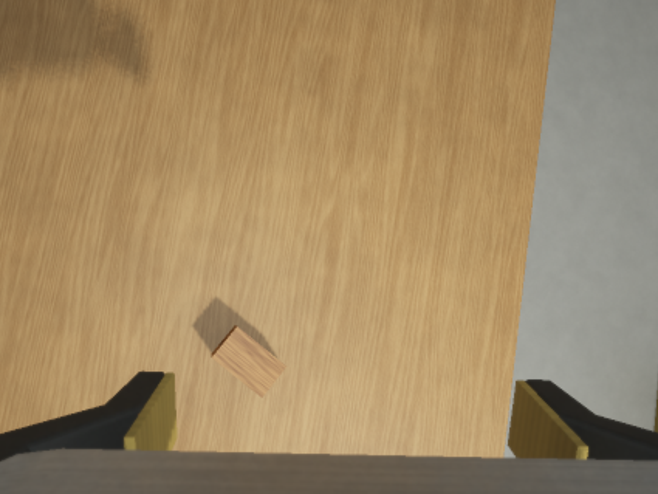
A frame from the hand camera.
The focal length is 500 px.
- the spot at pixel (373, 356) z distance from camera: 0.443 m
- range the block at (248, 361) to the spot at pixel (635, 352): 1.406 m
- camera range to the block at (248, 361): 0.376 m
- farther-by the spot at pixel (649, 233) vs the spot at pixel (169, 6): 1.041 m
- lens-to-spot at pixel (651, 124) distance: 1.528 m
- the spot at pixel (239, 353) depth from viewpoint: 0.375 m
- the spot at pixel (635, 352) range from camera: 1.424 m
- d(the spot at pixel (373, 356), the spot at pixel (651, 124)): 1.475 m
